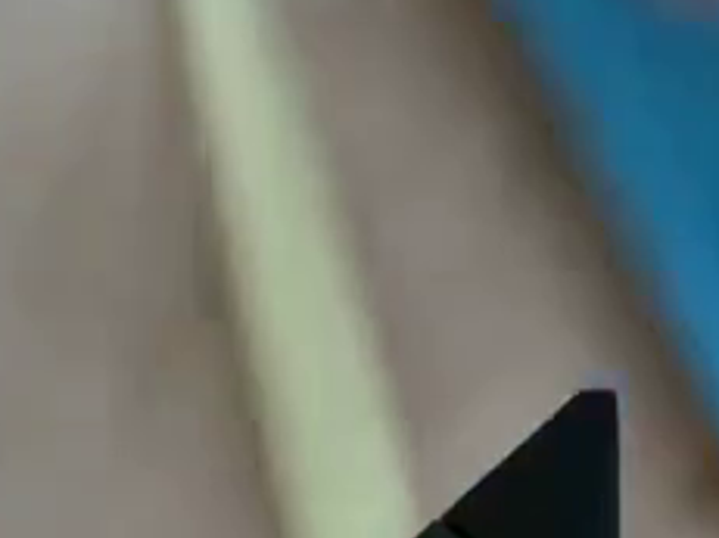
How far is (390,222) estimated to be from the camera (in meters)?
0.168

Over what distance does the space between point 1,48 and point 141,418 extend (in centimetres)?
5.6

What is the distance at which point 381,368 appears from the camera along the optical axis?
173mm

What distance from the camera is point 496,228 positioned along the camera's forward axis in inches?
6.85

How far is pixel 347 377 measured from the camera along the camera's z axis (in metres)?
0.171

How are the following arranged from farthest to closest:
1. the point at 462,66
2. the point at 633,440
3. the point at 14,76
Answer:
the point at 633,440 → the point at 462,66 → the point at 14,76

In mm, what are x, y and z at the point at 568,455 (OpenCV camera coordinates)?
(18, 16, 86)

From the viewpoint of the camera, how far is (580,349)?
0.183m

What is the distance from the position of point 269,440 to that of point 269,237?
0.107ft

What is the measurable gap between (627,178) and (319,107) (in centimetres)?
5.5

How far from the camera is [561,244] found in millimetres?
177

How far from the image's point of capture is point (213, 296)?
0.163 metres

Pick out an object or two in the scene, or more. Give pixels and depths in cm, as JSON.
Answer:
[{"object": "yellow-handled knife", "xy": [278, 265], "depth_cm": 16.4}]

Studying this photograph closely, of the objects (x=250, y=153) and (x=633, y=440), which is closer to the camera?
(x=250, y=153)

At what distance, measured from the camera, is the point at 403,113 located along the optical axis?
0.167 m

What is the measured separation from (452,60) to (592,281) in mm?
47

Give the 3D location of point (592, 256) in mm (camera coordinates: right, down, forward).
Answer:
(42, -2, 180)

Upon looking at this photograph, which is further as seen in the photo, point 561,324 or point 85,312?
point 561,324
